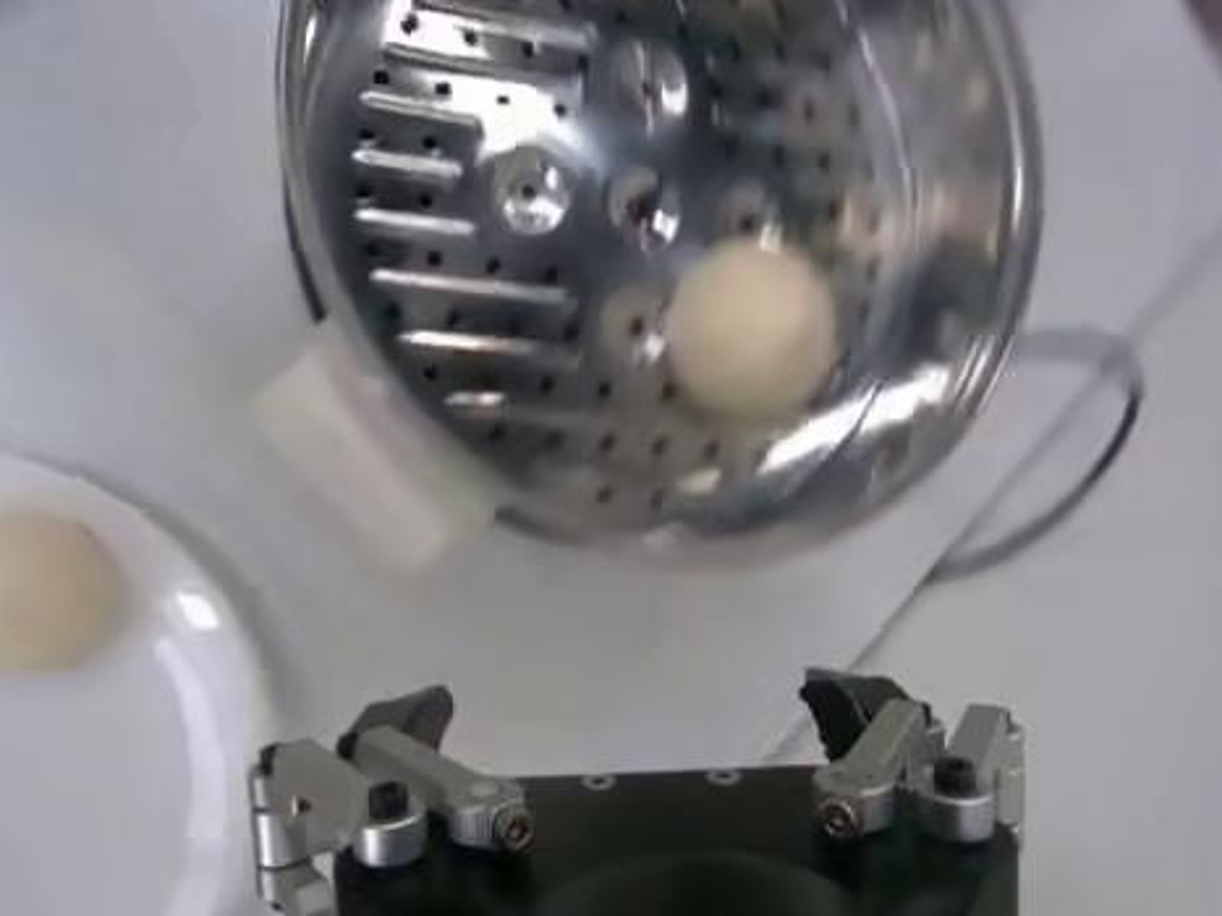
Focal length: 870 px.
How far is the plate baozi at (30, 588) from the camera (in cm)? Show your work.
Physical size ≈ 8.2 cm
Opposite edges: (30, 509), (30, 671)
Size in pixels = 671 - 509 = 162 px
Depth = focal length * physical size / size in pixels = 870 * 8.2 / 162 = 44.0 cm
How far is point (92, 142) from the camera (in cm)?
43.6
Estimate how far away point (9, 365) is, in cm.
42.8
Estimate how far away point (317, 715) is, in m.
0.484
